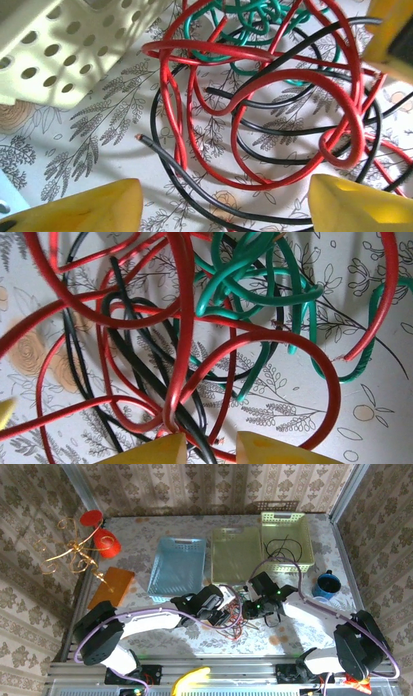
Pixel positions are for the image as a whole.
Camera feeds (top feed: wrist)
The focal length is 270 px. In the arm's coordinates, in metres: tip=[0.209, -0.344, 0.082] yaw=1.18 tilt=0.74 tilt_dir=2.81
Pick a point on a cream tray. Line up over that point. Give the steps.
Cream tray: pixel (61, 44)
Where the gripper would land: (230, 182)
Offset right in the image ~ -0.080 m
Offset up in the image ~ 0.065 m
Image right, in the arm's axes = (cos(yaw), sin(yaw)) = (cos(1.18), sin(1.18)) = (0.381, 0.925)
Image up, in the arm's axes = (-sin(yaw), cos(yaw)) = (-0.925, 0.381)
Move = offset right * image right + offset up * image up = -0.080 * (0.381, 0.925) + 0.065 * (-0.925, 0.381) = (-0.091, -0.049) m
Target = tip + move = (0.209, -0.344) + (-0.091, -0.049) = (0.118, -0.393) m
Distance to move = sqrt((-0.091)**2 + (-0.049)**2) = 0.103 m
Already lined up (within 0.02 m)? 0.103 >= 0.02, so no
